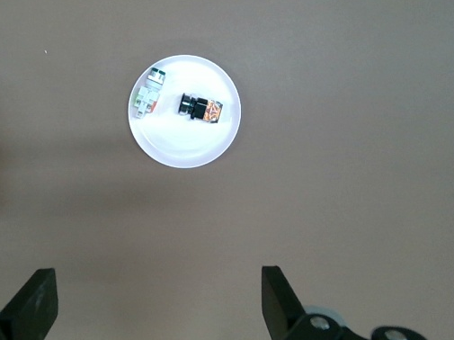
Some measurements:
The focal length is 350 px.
In image terms, to be aligned with the gripper, the orange switch must travel to the left.
The correct sideways move for the gripper to line up with the pink plate at <183, 155> is to the right.
